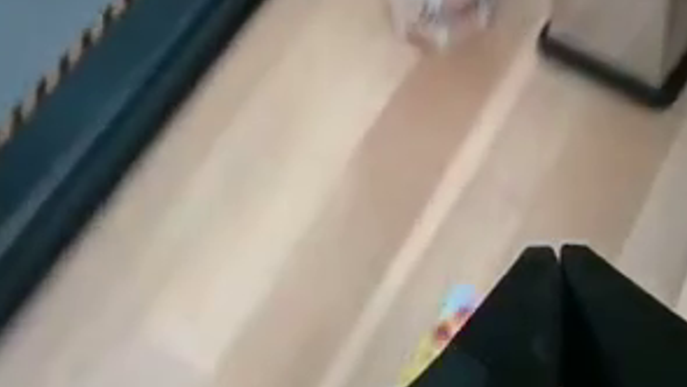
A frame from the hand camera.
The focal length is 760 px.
| the spot at (119,162) minus the spot at (608,196) depth | 0.061 m. |
| 3D dist the spot at (119,162) to the spot at (80,276) | 0.059 m. |
| the spot at (231,176) camera distance | 0.401 m. |
| depth reading for the spot at (80,276) | 0.398 m. |
| camera range to the spot at (539,169) | 0.364 m. |
| the spot at (140,255) camera depth | 0.395 m. |
| the spot at (213,108) depth estimate | 0.420 m. |
